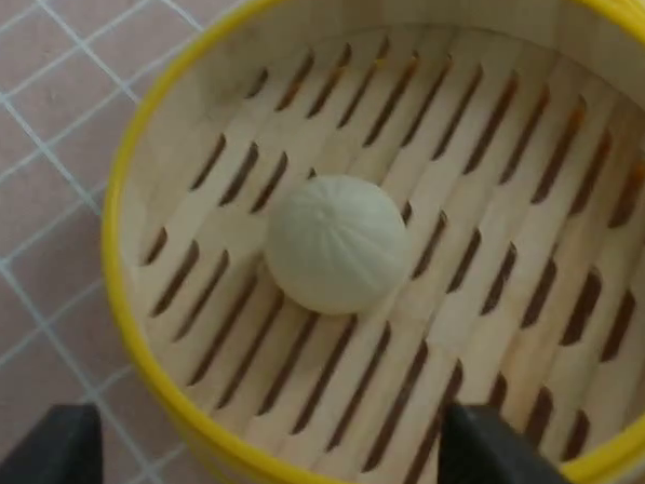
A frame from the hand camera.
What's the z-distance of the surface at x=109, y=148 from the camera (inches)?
17.8in
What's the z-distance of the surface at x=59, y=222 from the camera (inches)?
17.1in
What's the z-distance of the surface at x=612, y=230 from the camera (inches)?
14.8in
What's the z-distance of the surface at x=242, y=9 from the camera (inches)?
15.7in
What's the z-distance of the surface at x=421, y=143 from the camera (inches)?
15.9in
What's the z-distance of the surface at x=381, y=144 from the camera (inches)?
15.9in
